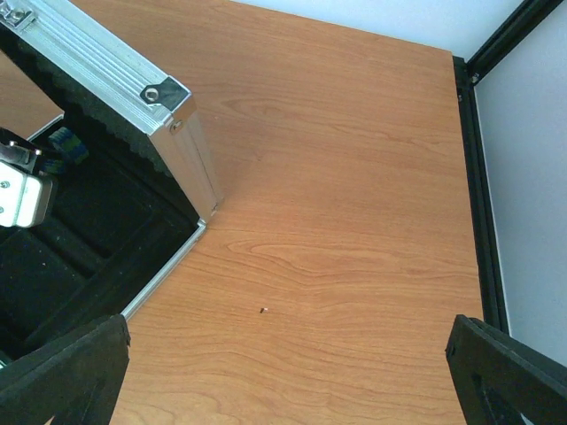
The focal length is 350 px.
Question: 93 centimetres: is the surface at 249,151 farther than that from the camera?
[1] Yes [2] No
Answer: [2]

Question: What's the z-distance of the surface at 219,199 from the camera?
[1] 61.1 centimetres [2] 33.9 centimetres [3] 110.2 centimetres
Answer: [2]

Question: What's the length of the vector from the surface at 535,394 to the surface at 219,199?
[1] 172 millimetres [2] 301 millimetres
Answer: [2]

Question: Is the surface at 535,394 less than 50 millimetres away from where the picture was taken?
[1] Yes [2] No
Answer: [2]

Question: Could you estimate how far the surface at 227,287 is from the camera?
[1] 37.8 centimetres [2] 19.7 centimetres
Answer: [1]

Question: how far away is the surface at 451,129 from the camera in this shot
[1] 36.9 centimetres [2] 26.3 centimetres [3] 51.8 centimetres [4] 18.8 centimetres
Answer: [3]

